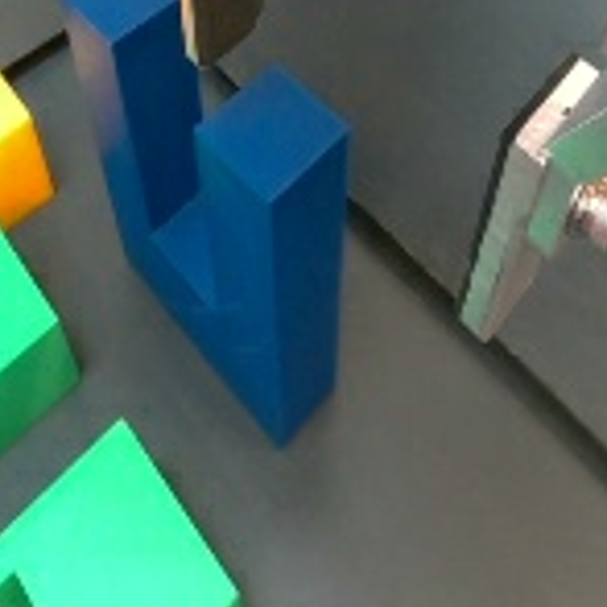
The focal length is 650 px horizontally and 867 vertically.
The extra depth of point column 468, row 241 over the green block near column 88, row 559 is seven centimetres.
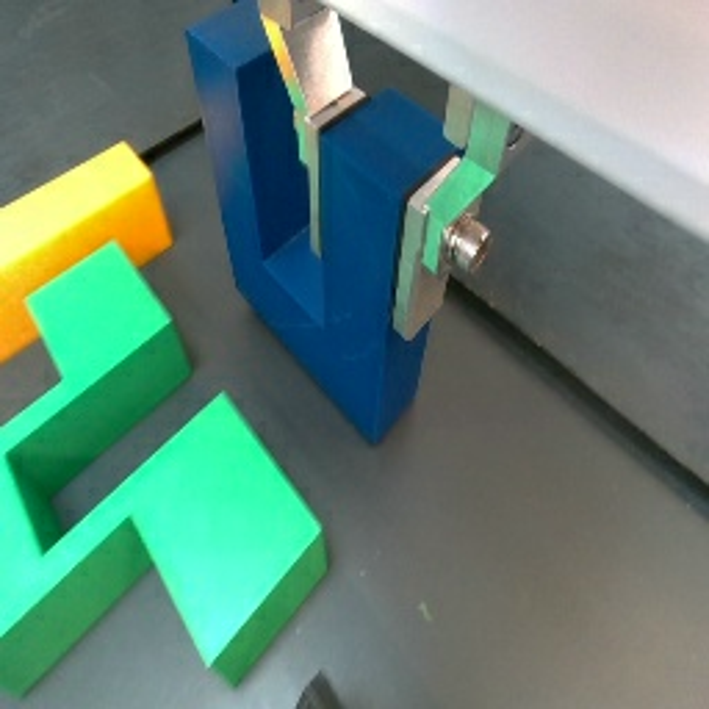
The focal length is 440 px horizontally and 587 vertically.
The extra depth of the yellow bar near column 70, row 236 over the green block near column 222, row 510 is seven centimetres.
